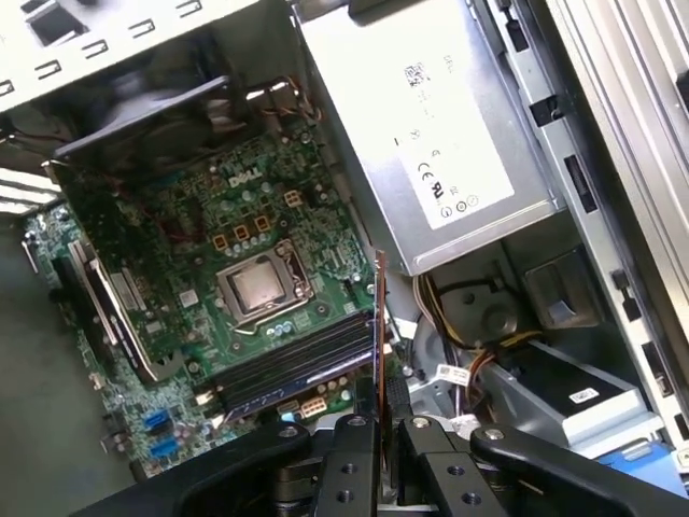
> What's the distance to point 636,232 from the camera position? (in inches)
Roughly 7.3 inches.
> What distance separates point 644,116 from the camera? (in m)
Its depth is about 0.182 metres.
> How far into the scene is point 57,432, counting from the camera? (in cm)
It's 29.5 centimetres away.
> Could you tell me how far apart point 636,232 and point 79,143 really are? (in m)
Somewhere around 0.259 metres.
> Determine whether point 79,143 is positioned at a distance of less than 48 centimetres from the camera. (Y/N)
Y
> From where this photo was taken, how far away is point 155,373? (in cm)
28.1 centimetres or so.
